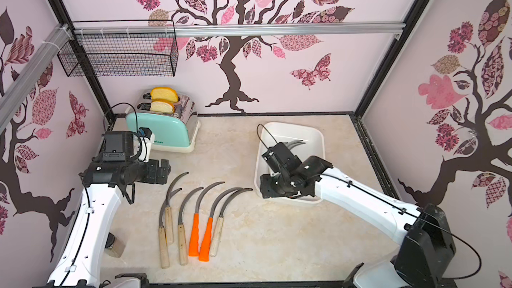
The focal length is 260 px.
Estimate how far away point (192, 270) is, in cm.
81.5
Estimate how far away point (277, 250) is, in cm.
85.4
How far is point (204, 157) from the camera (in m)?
1.100
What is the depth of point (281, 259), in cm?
83.6
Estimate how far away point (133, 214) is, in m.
0.927
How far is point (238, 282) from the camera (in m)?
0.792
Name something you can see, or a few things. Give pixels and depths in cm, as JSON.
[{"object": "wooden handle sickle", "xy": [164, 253], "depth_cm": 83.1}, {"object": "pale bread slice", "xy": [161, 106], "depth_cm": 99.7}]
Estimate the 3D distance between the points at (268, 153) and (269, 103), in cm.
63.4
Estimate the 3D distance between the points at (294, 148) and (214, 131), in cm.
35.7
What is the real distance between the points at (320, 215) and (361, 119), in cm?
61.3
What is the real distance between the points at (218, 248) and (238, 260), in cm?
7.2
